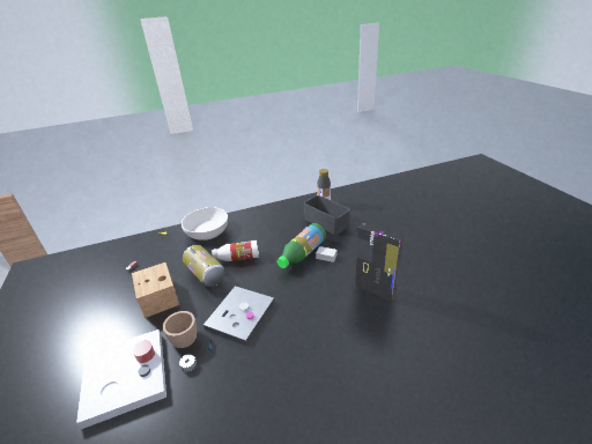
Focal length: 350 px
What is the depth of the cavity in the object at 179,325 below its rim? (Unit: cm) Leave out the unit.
4.6
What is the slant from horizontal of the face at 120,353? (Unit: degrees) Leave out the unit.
0
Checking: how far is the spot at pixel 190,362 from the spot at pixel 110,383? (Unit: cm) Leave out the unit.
15.2
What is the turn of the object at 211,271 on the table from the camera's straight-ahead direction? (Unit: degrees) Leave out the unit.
38
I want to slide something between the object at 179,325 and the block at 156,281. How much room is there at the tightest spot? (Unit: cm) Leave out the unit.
7.4
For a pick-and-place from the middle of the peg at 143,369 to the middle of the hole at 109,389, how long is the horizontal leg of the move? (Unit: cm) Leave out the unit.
6.5
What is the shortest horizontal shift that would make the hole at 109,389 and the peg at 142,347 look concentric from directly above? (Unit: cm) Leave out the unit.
8.5
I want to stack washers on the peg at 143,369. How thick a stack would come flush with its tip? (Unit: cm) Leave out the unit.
0.7
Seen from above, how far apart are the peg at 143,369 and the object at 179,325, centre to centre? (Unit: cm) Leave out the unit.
10.7
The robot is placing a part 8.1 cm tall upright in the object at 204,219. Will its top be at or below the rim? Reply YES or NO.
NO
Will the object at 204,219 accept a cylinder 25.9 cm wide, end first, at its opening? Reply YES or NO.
NO
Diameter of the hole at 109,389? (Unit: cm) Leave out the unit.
3.3
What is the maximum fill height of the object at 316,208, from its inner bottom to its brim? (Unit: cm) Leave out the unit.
5.7
